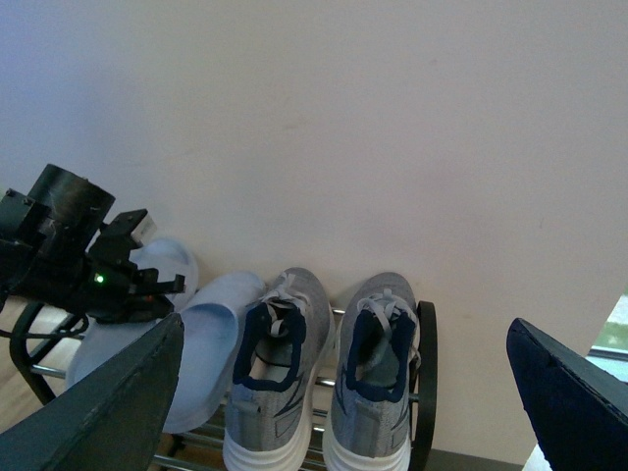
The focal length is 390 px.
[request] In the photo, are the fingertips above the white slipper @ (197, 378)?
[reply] yes
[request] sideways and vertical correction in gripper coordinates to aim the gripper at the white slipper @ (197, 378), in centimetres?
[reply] left: 13.6 cm and down: 27.2 cm
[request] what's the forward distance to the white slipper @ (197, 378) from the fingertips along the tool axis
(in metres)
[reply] 0.215 m
